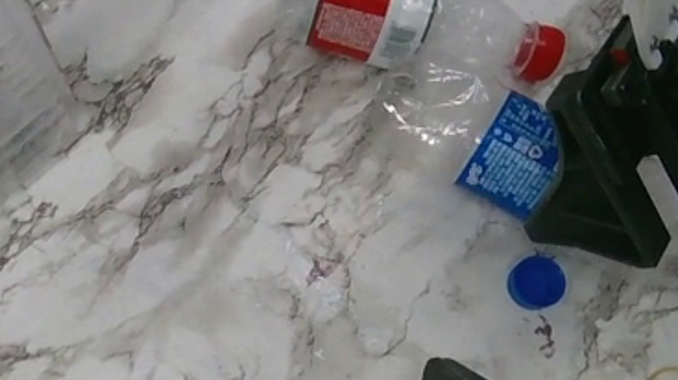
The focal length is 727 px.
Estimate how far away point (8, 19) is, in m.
0.34
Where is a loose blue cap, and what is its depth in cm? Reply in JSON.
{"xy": [536, 282], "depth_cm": 41.6}
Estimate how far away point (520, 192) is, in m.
0.39
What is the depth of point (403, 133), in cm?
45.2
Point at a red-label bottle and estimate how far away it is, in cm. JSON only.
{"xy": [381, 11], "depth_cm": 41.1}
